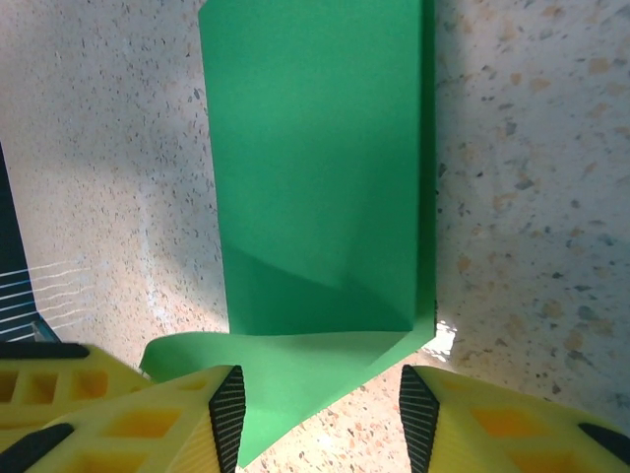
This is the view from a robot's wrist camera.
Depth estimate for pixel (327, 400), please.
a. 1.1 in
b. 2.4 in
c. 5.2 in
c
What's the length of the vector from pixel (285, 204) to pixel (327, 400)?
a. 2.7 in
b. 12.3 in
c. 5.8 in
a
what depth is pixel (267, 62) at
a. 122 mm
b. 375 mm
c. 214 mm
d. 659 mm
a
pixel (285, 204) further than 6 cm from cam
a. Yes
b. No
a
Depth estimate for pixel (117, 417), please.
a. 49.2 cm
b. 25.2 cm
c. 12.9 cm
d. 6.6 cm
d
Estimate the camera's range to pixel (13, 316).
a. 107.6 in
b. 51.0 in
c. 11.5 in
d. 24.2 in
d
